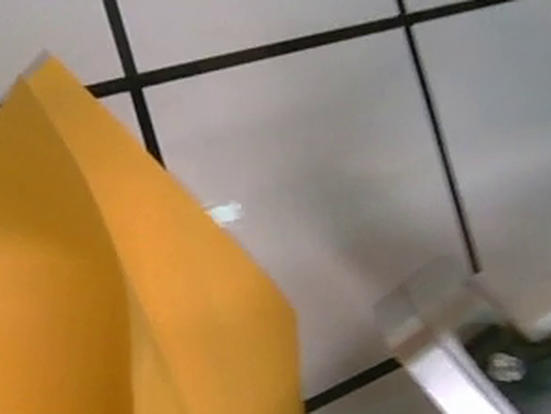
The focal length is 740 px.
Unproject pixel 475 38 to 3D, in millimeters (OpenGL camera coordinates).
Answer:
(67, 58, -264)

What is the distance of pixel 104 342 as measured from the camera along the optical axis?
0.180 meters

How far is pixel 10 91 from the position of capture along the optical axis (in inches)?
6.79

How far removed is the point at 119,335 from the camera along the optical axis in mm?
182

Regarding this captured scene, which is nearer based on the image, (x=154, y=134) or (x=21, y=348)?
(x=21, y=348)

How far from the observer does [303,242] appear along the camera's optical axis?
21.7cm

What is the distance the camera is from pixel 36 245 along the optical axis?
172mm

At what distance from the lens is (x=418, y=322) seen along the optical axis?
16.5 cm

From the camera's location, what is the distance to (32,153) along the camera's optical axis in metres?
0.174

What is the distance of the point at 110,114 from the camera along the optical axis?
0.186 m

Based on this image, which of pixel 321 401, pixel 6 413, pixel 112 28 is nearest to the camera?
pixel 6 413

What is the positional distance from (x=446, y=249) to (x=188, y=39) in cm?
10.8

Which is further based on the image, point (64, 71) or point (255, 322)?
point (255, 322)

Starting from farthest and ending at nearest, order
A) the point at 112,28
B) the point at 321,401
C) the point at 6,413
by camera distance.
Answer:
the point at 321,401
the point at 112,28
the point at 6,413

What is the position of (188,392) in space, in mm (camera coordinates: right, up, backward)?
(-23, -49, -193)

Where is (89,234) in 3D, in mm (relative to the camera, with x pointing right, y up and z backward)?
(-47, -7, -180)

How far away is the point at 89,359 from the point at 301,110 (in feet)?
0.312

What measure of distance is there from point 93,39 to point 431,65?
11.7 centimetres

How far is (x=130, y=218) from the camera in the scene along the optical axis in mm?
187

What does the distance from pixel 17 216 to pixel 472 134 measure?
0.156 meters

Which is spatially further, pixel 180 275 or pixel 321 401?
pixel 321 401

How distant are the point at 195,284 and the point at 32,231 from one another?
47 millimetres

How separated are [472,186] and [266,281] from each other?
8.7cm
